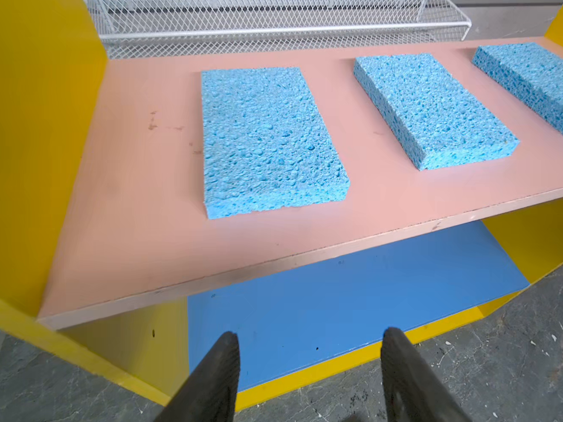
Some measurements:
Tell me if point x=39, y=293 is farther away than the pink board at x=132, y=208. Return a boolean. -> false
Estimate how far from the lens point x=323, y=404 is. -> Its depth is about 461 millimeters.
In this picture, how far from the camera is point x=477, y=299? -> 397 millimeters or so.
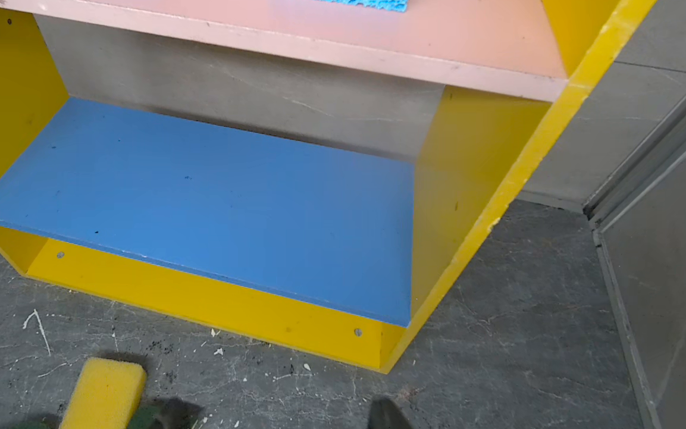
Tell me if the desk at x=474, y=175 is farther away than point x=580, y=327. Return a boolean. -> false
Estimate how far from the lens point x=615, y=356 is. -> Its depth is about 583 millimeters.
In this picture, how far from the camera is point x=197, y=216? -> 432 millimeters or so.
